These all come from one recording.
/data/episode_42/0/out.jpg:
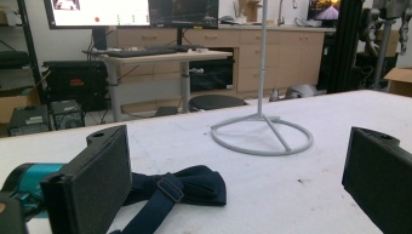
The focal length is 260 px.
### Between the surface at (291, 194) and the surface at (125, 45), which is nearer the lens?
surface at (291, 194)

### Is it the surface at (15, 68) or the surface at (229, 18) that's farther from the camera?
surface at (229, 18)

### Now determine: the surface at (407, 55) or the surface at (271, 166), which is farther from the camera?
surface at (407, 55)

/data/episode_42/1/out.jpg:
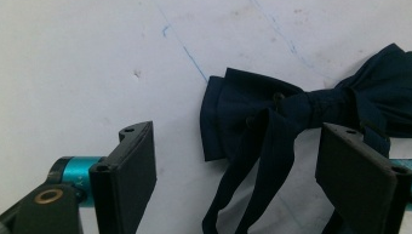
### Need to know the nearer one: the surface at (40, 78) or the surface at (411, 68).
surface at (411, 68)

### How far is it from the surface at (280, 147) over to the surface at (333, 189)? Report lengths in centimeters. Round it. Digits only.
2

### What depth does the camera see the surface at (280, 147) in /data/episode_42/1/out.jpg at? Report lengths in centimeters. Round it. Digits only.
9

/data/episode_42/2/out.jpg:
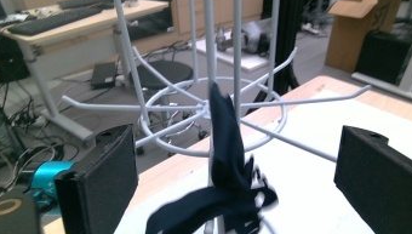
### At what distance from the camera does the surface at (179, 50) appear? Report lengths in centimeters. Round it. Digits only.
298

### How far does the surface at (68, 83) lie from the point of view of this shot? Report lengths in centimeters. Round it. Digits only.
224

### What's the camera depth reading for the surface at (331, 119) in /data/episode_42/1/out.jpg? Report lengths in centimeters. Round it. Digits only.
11

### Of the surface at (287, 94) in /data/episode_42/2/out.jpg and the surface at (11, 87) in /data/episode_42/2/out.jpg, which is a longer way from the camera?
surface at (11, 87) in /data/episode_42/2/out.jpg

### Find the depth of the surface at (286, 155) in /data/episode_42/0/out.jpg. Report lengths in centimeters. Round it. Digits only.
30

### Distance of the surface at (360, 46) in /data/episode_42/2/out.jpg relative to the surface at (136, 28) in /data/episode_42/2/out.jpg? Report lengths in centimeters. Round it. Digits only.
211

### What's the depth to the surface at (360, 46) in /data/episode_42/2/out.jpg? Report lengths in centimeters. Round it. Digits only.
211

